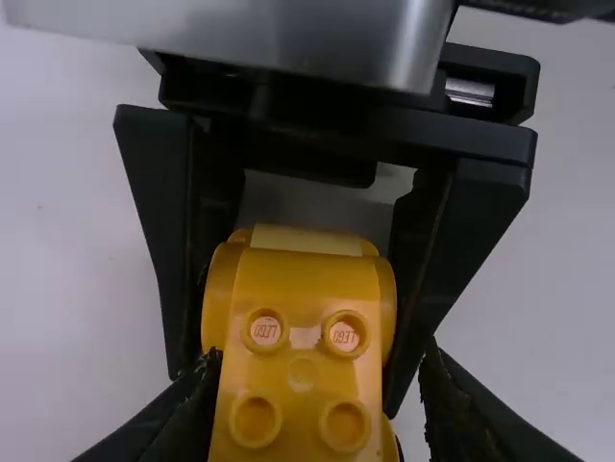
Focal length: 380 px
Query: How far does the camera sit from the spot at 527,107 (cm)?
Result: 9.3 cm
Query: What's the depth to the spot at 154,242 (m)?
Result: 0.096 m
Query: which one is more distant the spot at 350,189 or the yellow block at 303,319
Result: the spot at 350,189
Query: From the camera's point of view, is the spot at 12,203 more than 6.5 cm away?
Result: yes
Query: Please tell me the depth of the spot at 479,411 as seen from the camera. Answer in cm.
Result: 6.4 cm
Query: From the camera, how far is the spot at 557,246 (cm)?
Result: 16.0 cm
